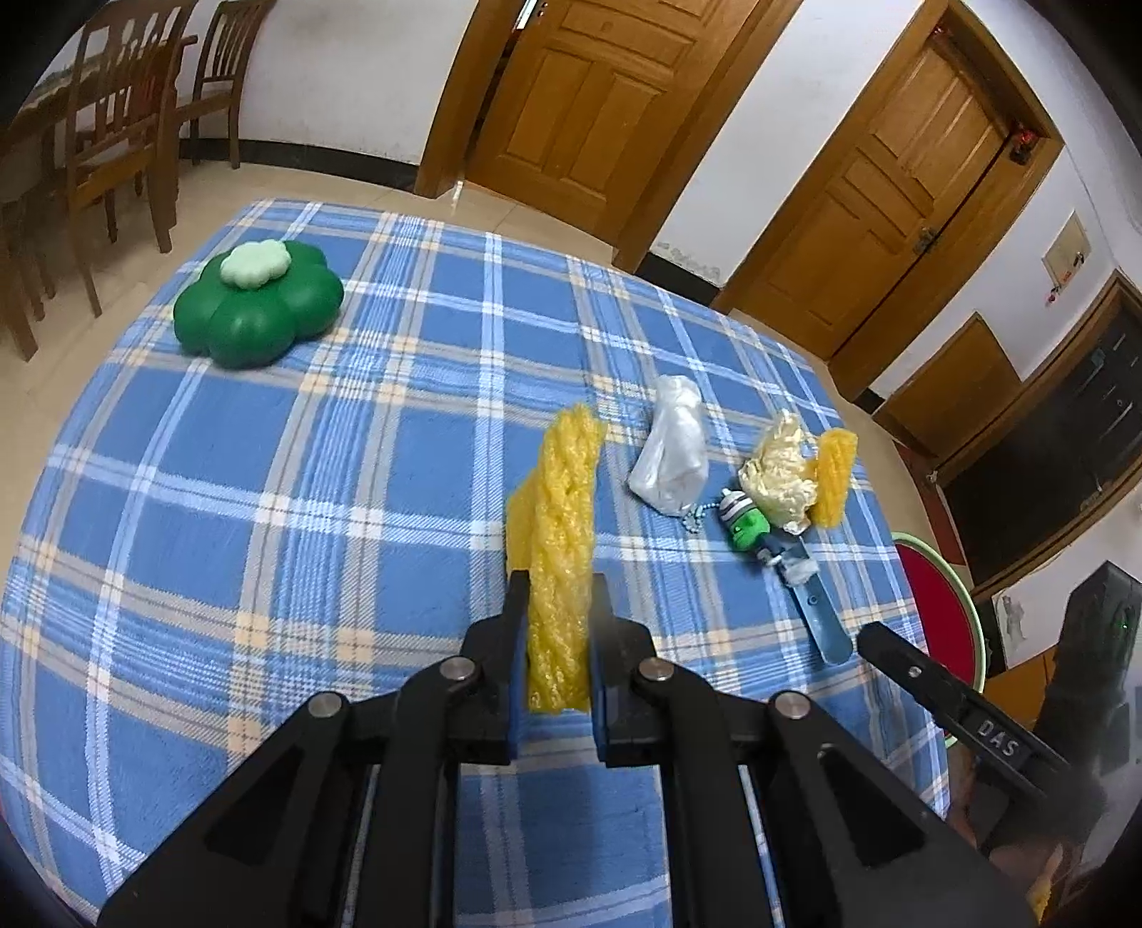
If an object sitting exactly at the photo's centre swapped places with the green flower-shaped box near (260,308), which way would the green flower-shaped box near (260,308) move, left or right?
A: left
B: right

B

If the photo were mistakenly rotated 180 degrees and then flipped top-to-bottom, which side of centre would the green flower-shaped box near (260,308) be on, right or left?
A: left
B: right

B

